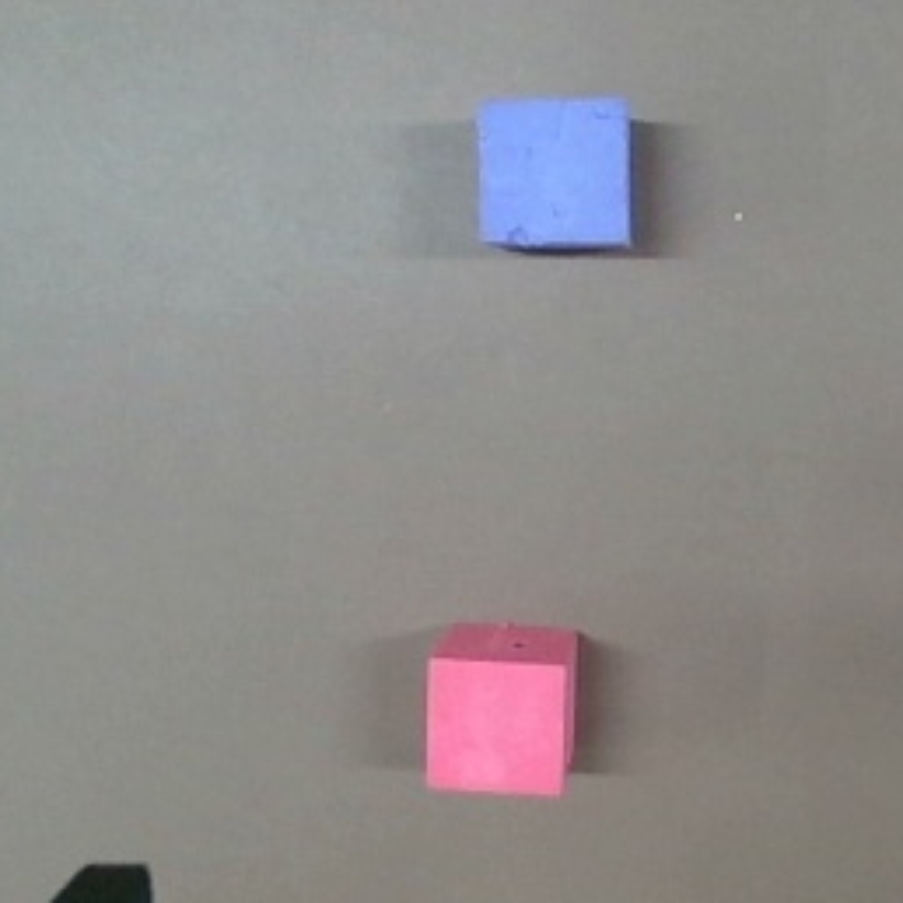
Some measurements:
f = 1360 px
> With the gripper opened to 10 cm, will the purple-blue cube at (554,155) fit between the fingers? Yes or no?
Yes
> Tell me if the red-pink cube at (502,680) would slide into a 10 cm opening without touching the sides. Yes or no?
Yes
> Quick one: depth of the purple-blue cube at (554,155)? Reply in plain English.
The z-distance from the camera to the purple-blue cube at (554,155) is 56.3 cm.
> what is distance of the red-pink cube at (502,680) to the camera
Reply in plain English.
The red-pink cube at (502,680) appears at a camera distance of 58.6 cm.
